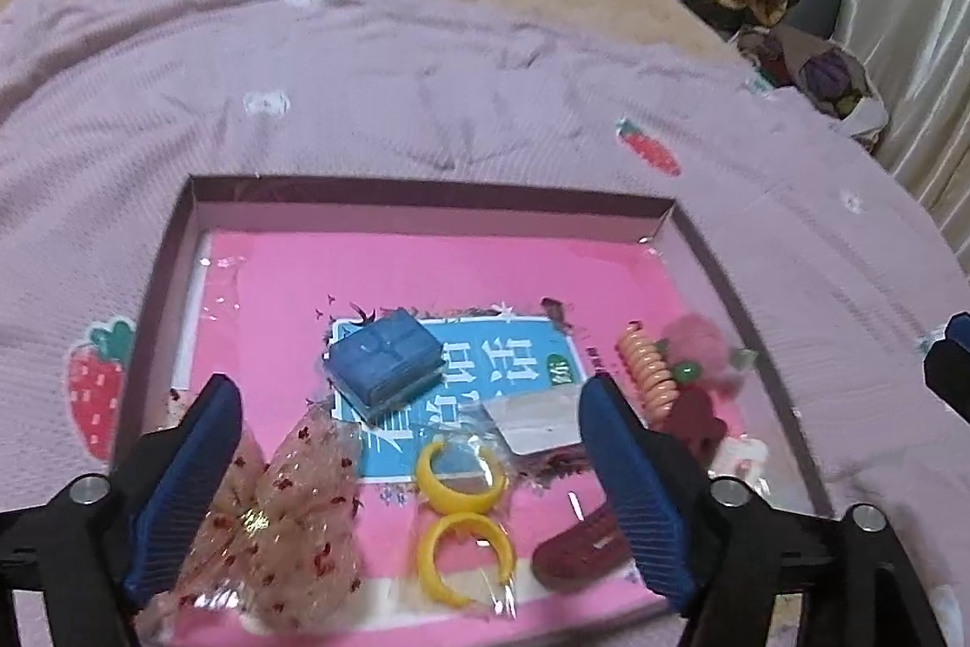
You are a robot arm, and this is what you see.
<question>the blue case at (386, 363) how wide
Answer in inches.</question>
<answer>1.8 in.</answer>
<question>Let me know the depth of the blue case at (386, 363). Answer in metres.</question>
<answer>0.219 m.</answer>
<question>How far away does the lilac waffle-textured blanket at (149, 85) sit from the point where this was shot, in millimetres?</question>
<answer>364 mm.</answer>
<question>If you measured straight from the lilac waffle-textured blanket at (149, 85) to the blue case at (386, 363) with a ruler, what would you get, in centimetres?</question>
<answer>29.5 cm.</answer>
